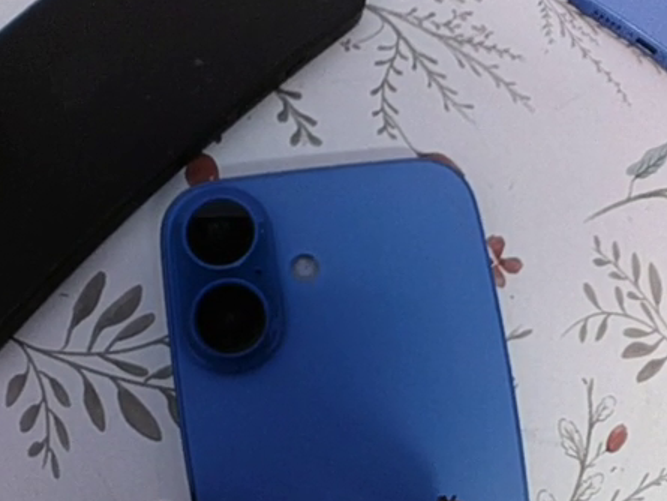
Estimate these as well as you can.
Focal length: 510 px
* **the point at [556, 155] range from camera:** 128 mm
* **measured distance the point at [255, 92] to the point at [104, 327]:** 65 mm
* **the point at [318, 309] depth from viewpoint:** 104 mm
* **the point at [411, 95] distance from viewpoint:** 128 mm
